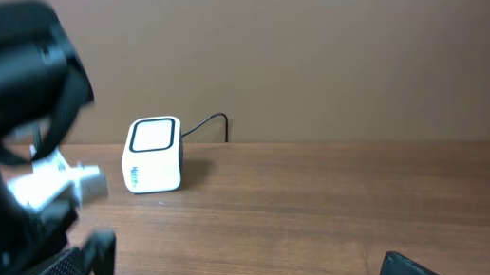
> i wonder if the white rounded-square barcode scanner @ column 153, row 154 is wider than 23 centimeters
No.
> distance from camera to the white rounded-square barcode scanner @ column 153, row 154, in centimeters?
48.2
